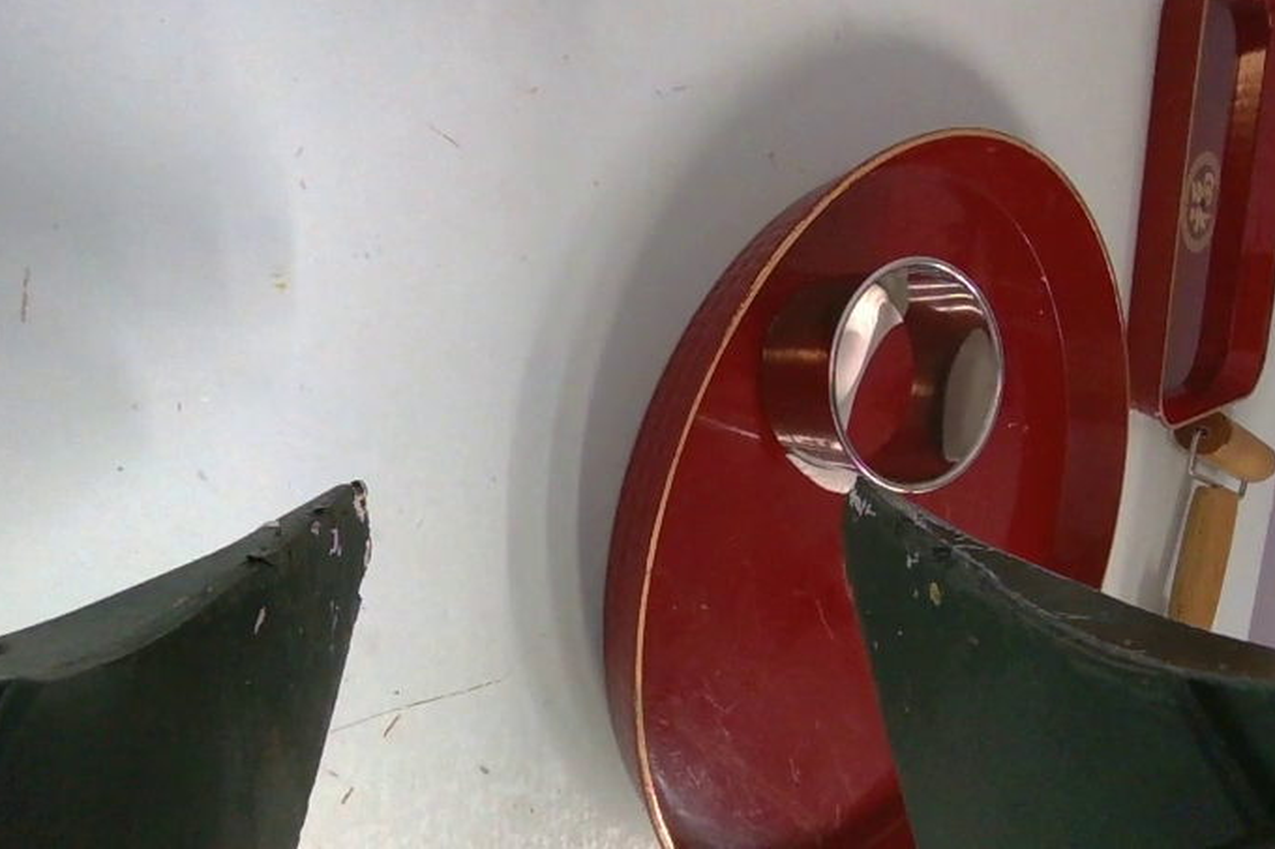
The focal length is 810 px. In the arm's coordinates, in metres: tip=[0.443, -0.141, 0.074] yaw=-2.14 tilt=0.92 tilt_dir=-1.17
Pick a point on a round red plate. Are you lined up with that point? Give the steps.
Round red plate: pixel (747, 716)
Going straight down, the gripper lands at: (453, 446)
Gap right in the image ≈ 0.107 m
Gap up in the image ≈ -0.111 m
Image right, in the arm's axes = (cos(yaw), sin(yaw)) = (cos(-2.14), sin(-2.14)) = (-0.539, -0.842)
Image up, in the arm's axes = (-sin(yaw), cos(yaw)) = (0.842, -0.539)
Move = gap right × image right + gap up × image up = 0.107 × (-0.539, -0.842) + (-0.111) × (0.842, -0.539) = (-0.151, -0.030) m
Target = tip + move = (0.443, -0.141) + (-0.151, -0.030) = (0.292, -0.171) m
Distance to move = √((-0.151)² + (-0.030)²) = 0.154 m
Lined up (within 0.02 m)? 0.154 ≥ 0.02, so no
